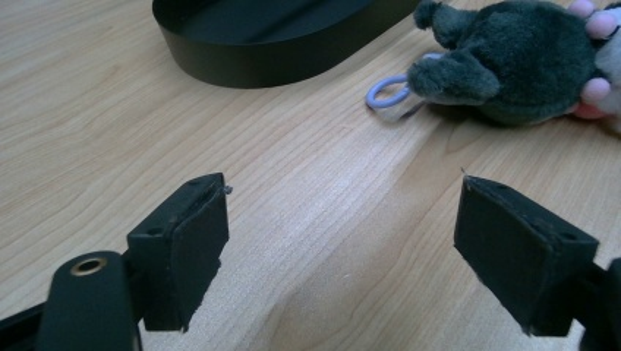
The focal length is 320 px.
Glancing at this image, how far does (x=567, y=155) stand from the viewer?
15.8 cm

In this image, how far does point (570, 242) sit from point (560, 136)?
0.137 metres

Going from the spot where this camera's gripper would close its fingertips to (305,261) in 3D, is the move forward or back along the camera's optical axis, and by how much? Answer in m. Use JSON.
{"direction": "forward", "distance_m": 0.020}

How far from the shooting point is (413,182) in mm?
154

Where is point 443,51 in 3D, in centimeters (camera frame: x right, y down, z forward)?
(9.0, -8.5, 21.6)

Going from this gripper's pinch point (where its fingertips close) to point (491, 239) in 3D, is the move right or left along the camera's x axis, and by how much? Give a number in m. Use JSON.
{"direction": "right", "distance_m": 0.035}

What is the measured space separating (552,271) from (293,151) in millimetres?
127

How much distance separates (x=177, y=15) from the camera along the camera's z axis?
0.247m

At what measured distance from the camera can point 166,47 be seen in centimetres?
24.1

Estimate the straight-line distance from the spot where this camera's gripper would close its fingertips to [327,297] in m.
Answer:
0.042

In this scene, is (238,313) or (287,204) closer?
(238,313)

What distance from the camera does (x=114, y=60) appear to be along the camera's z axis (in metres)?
0.234

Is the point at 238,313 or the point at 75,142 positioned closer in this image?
the point at 238,313

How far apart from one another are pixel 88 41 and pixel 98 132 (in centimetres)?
11.6

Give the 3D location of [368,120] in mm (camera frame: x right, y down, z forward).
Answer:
(33, -31, 181)

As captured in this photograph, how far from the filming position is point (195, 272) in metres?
0.077

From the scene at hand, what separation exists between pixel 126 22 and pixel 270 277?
0.261m

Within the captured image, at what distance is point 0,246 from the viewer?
0.146 meters

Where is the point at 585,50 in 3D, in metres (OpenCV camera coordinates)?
(0.121, -0.055, 0.139)

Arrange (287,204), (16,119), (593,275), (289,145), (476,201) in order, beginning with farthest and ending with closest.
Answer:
(16,119) > (289,145) > (287,204) > (476,201) > (593,275)

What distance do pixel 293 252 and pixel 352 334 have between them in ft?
0.130

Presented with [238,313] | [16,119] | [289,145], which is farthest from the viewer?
[16,119]

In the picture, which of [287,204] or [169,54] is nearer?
[287,204]

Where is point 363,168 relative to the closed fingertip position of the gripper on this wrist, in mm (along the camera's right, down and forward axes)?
(17, -11, 47)

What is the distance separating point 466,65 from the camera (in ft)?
0.473

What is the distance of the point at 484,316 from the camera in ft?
0.382

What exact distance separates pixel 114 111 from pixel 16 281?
106 mm
